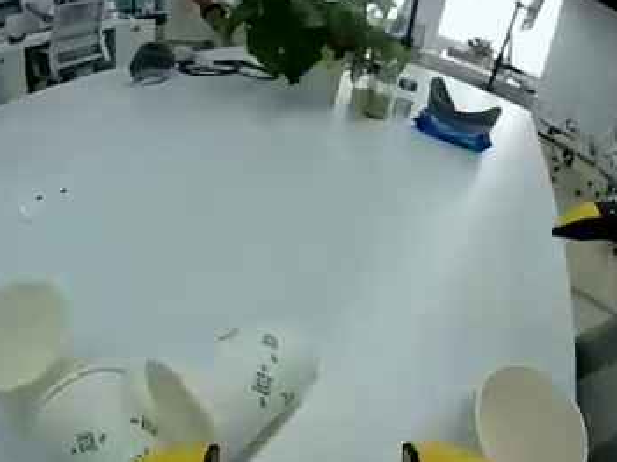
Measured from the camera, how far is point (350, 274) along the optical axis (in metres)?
0.35

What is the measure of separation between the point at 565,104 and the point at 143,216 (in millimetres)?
5560

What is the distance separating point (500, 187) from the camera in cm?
60.7

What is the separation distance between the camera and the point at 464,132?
0.72 metres

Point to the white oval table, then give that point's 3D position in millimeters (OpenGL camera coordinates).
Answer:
(264,185), at (-54, 57, -459)

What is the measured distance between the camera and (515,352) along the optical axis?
0.30 metres

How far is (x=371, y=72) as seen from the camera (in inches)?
29.31

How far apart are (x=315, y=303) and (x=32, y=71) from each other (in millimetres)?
2928

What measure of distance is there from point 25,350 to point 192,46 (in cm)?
148.8

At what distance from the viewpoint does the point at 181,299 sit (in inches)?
11.38

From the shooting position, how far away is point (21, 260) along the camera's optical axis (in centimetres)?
28.7

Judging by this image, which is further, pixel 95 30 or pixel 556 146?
pixel 556 146

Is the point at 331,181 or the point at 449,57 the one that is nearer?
the point at 331,181

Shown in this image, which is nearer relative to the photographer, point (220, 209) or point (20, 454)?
point (20, 454)

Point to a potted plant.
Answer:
(308, 18)

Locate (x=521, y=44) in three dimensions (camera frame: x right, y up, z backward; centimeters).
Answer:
(294.0, 270.4, -413.6)

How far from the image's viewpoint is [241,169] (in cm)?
48.4

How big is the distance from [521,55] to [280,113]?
5.16 m

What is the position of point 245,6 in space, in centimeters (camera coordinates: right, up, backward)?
(-12.6, 46.4, -65.5)
